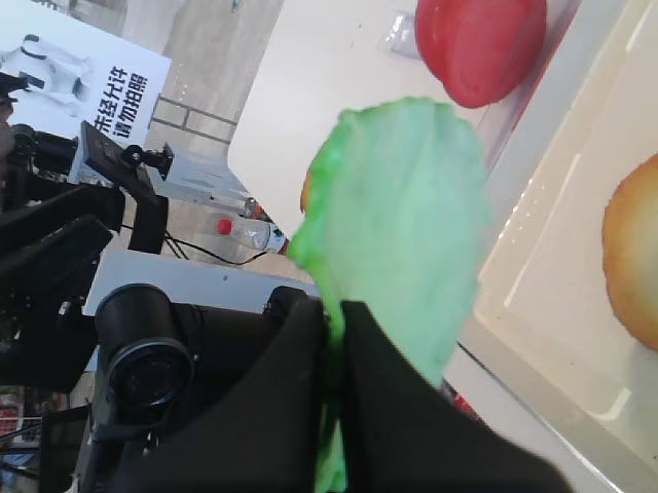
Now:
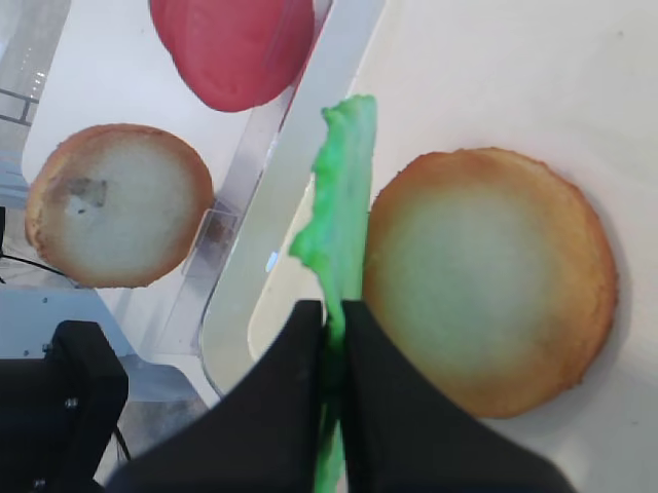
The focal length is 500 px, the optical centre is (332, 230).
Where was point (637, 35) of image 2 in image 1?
out of view
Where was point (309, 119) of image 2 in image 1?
[543, 114]
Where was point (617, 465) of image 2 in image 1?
out of view
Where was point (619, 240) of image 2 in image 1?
out of view
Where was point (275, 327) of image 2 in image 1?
[498, 293]
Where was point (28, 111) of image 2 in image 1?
[187, 118]
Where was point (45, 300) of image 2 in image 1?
[225, 278]
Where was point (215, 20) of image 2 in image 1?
[475, 32]
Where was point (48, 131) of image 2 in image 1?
[255, 132]
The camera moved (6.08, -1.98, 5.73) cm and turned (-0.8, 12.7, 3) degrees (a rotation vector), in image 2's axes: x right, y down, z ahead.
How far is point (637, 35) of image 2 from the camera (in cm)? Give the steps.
Match in image 1: out of view, so can't triangulate
Estimated depth: about 17.3 cm
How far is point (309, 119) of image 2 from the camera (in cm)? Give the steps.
Match in image 1: (543, 114)
Lens distortion: small
Without the rotation = (543, 114) rotated by (0.8, -12.7, -3) degrees = (416, 107)
Parallax in x = 416 - 309 = 107 px
Pixels from centre = 416 - 332 = 84 px
Depth = (focal length * move right - pixels from centre * move ahead) / parallax = (500 * 6.08 - 84 * 5.73) / 107 = (3040 - 481.32) / 107 = 2558.68 / 107 = 23.9 cm
